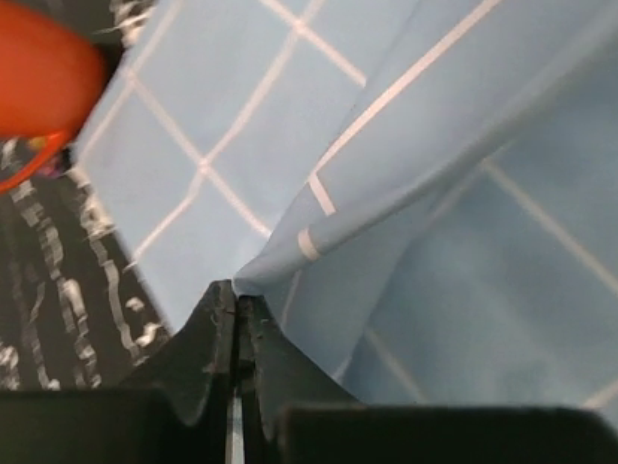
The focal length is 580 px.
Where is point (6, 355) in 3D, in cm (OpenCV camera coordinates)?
(-23.1, 9.5, 42.1)

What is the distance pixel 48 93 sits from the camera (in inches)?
12.64

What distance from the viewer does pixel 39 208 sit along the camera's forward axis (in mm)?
398

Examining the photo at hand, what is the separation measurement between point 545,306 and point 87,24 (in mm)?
321

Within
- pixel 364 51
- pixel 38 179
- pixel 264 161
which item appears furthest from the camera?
pixel 38 179

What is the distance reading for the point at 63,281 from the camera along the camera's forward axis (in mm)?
379

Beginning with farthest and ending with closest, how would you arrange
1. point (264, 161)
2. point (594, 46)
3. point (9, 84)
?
point (9, 84)
point (264, 161)
point (594, 46)

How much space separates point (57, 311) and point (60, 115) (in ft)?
0.440

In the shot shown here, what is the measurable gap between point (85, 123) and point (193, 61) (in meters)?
0.098

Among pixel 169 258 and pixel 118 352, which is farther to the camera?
pixel 118 352

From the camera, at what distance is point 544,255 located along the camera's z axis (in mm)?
206

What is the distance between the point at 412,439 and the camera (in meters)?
0.034

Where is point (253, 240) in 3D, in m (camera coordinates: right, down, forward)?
(-0.027, 0.004, 0.281)

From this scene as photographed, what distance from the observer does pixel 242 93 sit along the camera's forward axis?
0.938ft

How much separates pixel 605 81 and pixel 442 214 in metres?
0.068

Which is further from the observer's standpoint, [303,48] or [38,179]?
[38,179]

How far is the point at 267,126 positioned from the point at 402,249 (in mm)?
92

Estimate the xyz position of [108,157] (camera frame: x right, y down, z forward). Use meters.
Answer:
(-0.124, -0.046, 0.349)

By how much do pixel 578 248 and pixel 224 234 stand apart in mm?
159

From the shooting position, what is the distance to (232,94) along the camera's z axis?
29.0cm

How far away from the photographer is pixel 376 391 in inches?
9.40

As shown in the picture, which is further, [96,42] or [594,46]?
[96,42]

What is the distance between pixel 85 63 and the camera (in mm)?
341
